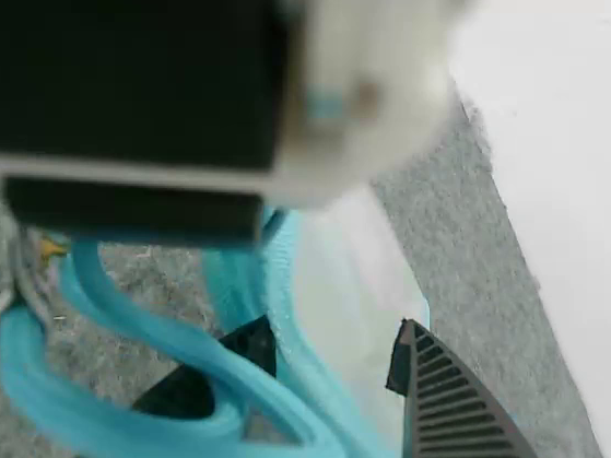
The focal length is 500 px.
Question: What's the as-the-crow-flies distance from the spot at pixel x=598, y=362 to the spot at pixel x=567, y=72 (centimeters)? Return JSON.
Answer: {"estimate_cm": 25}

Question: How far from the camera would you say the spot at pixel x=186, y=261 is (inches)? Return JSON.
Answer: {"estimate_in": 10}

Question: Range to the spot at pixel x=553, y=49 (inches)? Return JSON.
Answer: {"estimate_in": 16}

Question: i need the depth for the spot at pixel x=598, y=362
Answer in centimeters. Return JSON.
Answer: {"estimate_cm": 44}

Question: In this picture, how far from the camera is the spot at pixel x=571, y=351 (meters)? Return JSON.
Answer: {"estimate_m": 0.44}

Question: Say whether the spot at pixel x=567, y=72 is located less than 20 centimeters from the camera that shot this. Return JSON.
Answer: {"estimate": false}

